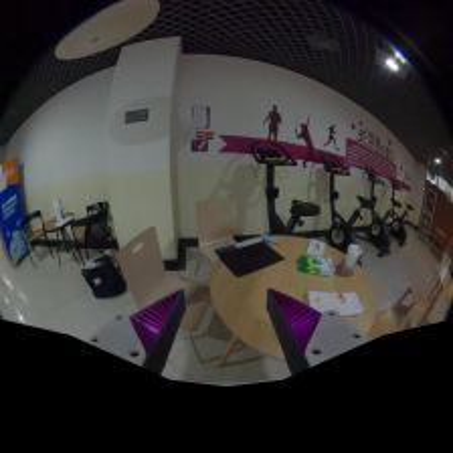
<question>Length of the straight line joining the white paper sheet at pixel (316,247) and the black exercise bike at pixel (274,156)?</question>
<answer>1203mm</answer>
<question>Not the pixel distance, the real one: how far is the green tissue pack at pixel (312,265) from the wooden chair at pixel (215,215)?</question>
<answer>1104mm</answer>
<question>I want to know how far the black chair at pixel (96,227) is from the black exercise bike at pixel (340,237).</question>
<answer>3146mm</answer>
